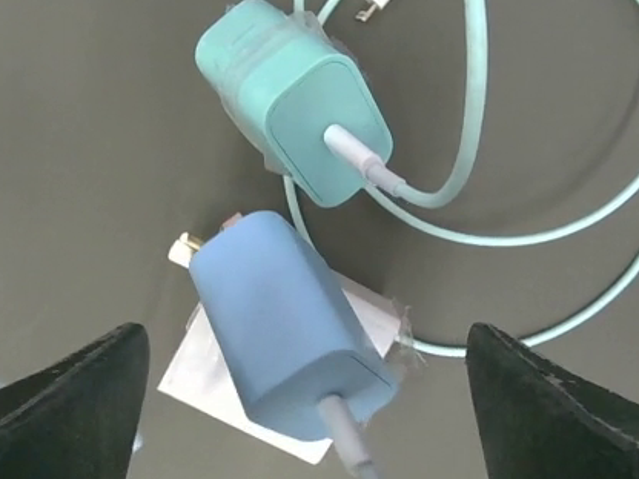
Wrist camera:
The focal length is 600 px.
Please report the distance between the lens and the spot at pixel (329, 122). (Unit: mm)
149 mm
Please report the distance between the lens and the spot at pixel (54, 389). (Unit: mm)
100 mm
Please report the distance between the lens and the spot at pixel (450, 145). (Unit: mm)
205 mm
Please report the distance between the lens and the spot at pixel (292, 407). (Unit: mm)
128 mm
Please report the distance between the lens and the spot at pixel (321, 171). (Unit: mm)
157 mm
